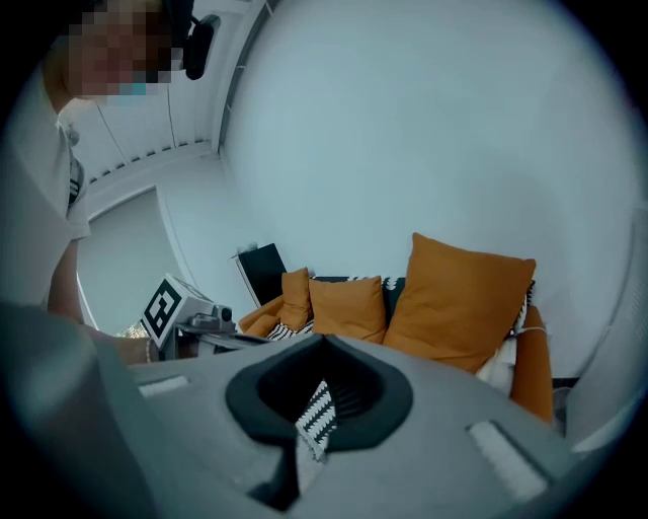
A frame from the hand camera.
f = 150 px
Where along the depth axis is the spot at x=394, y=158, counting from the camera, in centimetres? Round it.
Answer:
47 centimetres or so.
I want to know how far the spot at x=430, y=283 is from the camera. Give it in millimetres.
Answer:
The spot at x=430, y=283 sits about 416 millimetres away.
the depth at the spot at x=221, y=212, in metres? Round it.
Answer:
About 1.77 metres.
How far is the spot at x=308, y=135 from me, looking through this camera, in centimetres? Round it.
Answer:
Looks like 68 centimetres.
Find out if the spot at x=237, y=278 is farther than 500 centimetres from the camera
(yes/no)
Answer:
No.
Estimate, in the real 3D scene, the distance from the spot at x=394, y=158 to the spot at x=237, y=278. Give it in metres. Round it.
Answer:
I'd say 2.06 metres.
